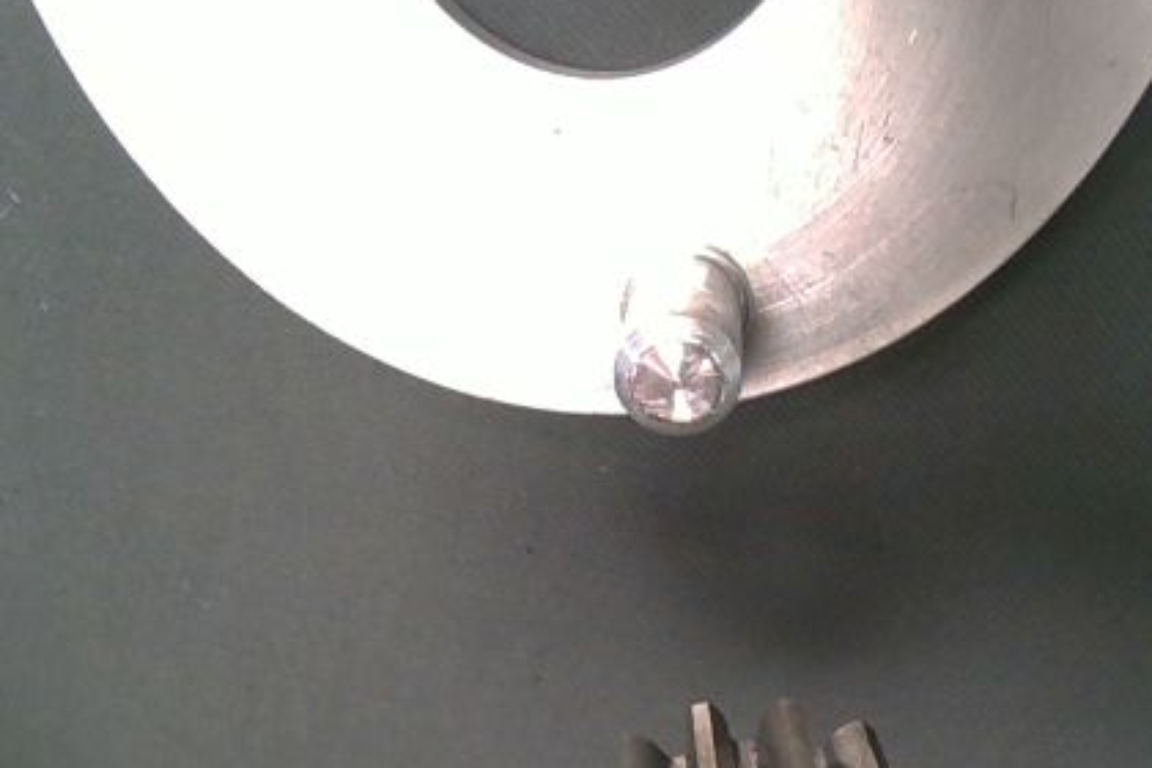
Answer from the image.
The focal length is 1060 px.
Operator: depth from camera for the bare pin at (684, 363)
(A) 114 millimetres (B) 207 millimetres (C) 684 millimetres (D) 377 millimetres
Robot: (A) 114 millimetres
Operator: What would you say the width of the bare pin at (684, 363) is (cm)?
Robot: 1.4 centimetres
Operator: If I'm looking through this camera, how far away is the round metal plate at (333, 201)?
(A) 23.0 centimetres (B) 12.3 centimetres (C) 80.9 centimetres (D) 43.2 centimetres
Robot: (B) 12.3 centimetres
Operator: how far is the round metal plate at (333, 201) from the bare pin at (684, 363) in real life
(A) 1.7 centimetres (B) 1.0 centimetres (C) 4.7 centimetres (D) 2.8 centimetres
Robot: (C) 4.7 centimetres
